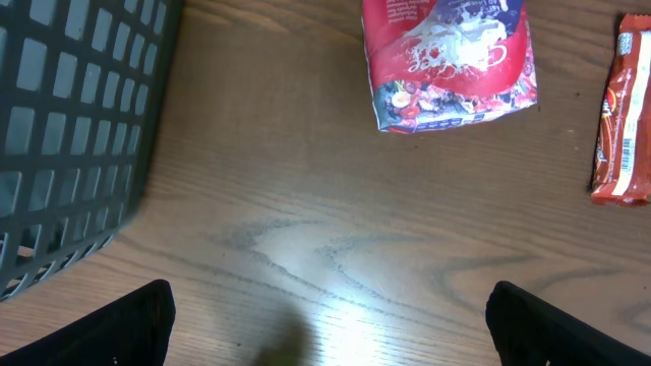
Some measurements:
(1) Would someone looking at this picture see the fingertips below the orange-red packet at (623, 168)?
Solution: yes
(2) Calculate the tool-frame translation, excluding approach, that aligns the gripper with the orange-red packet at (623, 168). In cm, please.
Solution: right: 27.3cm, then down: 4.8cm
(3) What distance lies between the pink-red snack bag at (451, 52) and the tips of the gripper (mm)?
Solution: 238mm
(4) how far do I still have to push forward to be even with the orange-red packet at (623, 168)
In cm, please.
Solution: 20.8cm
